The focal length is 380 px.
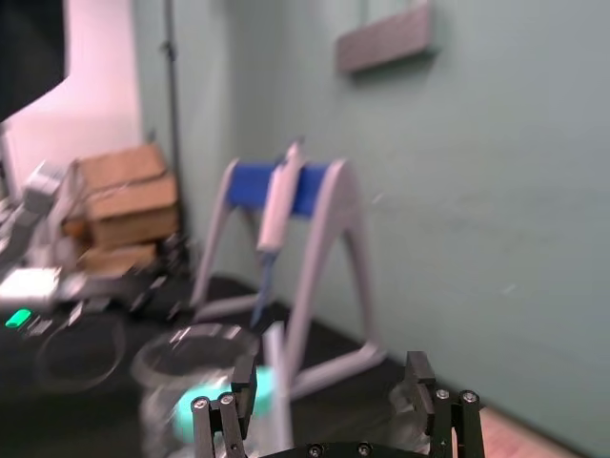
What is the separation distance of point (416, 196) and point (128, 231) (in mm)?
1466

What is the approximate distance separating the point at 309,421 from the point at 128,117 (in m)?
2.543

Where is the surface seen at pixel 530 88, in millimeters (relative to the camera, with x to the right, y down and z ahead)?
(356, -236, 598)

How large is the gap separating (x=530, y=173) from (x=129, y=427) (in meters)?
0.665

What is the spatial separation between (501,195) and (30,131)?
8.260 feet

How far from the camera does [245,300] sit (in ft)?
2.360

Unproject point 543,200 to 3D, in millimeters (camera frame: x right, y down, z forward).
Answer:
(378, -55, 600)

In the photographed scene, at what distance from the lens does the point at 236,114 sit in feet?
4.549

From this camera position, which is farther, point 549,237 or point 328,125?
point 328,125

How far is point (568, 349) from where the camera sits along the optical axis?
23.37 inches

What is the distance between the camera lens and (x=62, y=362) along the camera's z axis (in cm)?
50.8

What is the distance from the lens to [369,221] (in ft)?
2.988

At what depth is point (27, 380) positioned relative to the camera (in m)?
0.466

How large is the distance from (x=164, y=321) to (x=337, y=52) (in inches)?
29.01

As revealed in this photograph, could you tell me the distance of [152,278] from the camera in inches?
19.05

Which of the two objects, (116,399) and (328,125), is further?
(328,125)

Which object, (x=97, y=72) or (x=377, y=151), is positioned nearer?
(x=377, y=151)

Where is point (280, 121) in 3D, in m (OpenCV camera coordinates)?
(-0.087, -0.352, 1.166)

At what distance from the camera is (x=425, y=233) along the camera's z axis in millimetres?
785

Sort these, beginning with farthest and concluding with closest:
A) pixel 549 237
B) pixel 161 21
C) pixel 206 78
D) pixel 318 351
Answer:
pixel 161 21, pixel 206 78, pixel 549 237, pixel 318 351

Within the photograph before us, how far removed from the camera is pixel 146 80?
7.451 ft

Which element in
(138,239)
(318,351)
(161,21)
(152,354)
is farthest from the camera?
(161,21)

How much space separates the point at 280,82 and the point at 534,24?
2.377 feet
